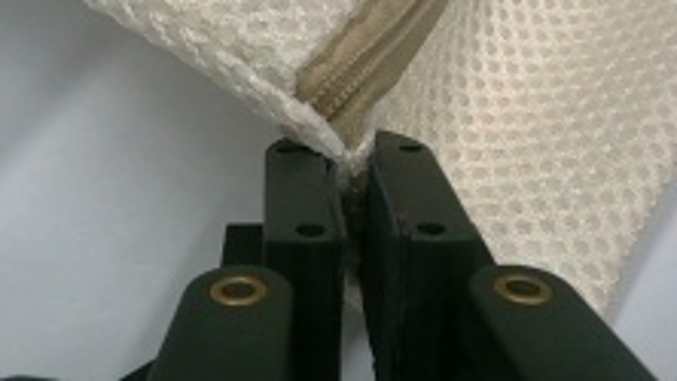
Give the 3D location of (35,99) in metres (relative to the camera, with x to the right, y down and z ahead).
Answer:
(-0.059, -0.018, 0.125)

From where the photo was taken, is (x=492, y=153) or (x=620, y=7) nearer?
(x=492, y=153)

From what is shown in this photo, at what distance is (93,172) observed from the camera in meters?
0.120

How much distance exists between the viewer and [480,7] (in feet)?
0.438

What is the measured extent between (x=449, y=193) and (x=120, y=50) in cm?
8.1

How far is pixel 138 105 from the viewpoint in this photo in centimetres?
12.8

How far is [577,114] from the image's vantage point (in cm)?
12.6

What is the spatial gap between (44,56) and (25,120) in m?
0.015

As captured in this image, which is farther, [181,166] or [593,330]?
[181,166]

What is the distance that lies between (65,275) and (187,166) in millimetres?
30

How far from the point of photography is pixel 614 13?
14.1 cm

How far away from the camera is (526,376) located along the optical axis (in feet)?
0.188

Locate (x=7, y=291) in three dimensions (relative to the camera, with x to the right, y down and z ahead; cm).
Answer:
(-5.6, 1.7, 10.8)

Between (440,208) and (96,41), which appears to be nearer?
(440,208)

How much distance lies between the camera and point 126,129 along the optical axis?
12.5 centimetres

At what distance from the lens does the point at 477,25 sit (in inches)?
5.17

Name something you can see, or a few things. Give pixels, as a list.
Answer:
- mesh bag (507, 22)

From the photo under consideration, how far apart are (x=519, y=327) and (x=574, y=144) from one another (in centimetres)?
6.7
